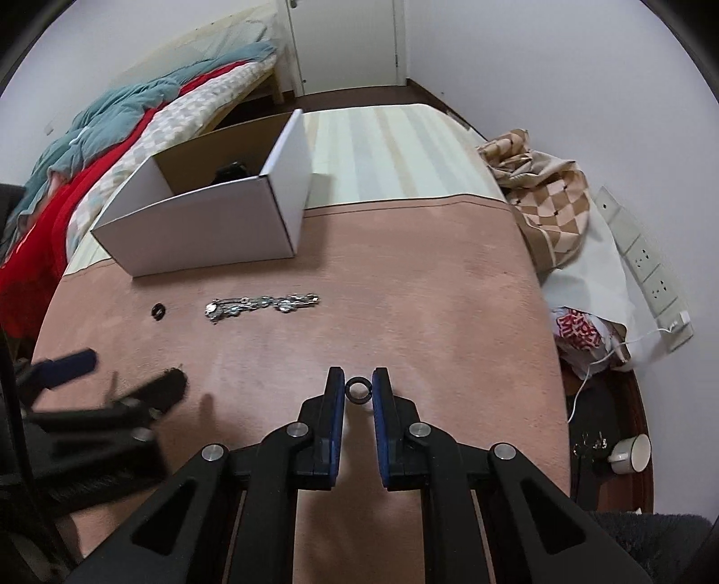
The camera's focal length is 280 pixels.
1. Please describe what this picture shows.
A black gripper holds a small dark ring above a covered table bearing an open box, a chain and another small dark ring, with a bed in the background.
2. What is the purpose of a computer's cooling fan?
It moves air to carry heat away from the computer's components.
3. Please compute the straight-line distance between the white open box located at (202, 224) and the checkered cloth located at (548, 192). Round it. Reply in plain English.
About 29 inches apart.
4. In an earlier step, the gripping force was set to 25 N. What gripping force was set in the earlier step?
25 N
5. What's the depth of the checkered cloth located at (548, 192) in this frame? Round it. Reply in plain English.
Somewhere near 21 inches.
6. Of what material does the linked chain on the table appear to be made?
Silver-coloured metal
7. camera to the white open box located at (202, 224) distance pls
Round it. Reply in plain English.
Close to 6 inches.
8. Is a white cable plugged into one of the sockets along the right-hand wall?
Yes, it is.
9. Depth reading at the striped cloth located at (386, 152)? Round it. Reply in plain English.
11 inches.
